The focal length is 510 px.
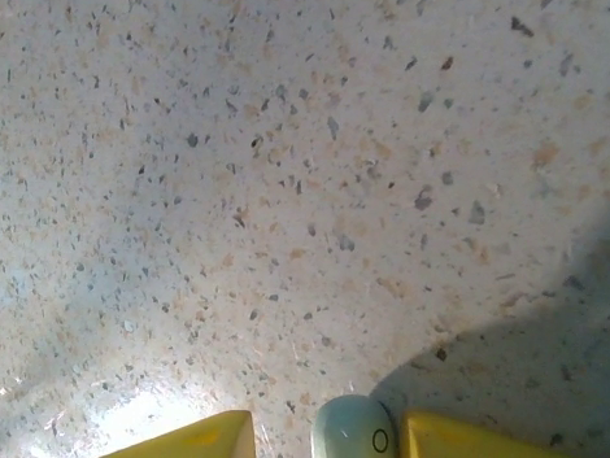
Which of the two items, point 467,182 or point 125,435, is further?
point 125,435

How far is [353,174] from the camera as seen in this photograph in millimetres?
97

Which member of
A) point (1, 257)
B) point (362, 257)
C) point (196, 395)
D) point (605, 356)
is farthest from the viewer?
point (1, 257)

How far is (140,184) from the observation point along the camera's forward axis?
141mm

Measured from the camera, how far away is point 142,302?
0.480 feet

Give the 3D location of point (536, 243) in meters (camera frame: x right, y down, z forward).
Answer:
(0.036, 0.002, 0.077)

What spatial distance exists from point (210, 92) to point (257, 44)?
0.057ft

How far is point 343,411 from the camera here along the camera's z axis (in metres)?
0.092

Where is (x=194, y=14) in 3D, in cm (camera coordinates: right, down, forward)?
(-2.6, -5.0, 12.1)

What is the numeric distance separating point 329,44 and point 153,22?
0.057 metres

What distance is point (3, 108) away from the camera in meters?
0.192

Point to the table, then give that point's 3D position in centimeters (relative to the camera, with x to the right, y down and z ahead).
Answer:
(447, 165), at (2.4, -1.1, 8.5)

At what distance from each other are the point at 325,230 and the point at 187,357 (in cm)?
5.9

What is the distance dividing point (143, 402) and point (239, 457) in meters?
0.084

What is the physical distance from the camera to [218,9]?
0.115 metres

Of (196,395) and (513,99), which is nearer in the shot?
(513,99)

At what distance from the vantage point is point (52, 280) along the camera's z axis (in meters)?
0.181

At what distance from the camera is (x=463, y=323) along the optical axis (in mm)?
85
